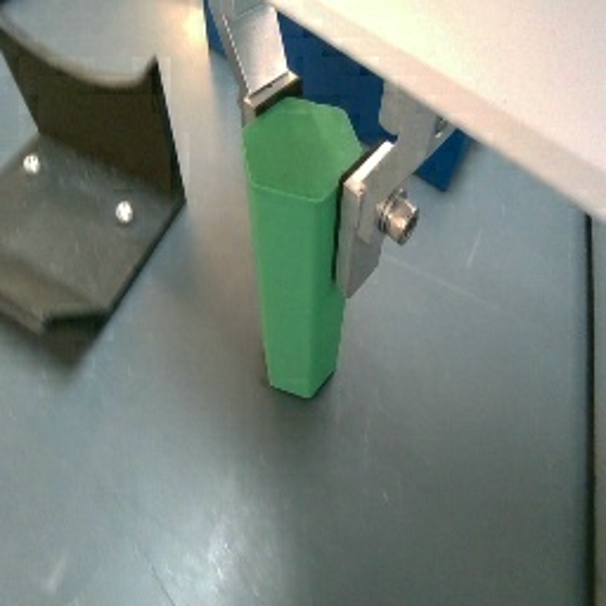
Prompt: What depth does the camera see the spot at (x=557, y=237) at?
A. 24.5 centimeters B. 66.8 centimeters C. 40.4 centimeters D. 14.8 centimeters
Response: A

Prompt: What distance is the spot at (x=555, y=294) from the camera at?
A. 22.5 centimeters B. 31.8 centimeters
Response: A

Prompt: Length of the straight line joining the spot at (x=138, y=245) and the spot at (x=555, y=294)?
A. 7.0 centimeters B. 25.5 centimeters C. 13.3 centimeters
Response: B

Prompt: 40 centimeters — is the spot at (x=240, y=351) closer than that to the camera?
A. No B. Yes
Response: B

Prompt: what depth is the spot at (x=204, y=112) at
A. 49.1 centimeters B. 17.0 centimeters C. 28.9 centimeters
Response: C

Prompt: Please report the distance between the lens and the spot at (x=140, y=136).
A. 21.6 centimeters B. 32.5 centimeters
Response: A

